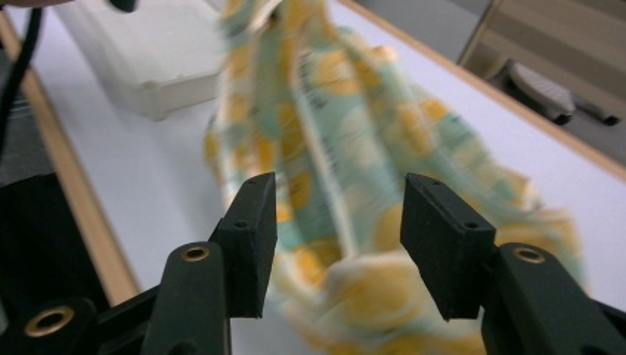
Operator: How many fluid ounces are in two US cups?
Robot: 16 fluid ounces
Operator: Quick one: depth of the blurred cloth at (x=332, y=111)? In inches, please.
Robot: 8
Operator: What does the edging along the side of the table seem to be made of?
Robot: It looks like wood or a wood-coloured trim.
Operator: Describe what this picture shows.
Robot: A black two-fingered gripper is over a white table where a blurry, light blue-green cloth with a yellow pattern is bunched up, with a white plastic container behind it and part of a chair off to the side.
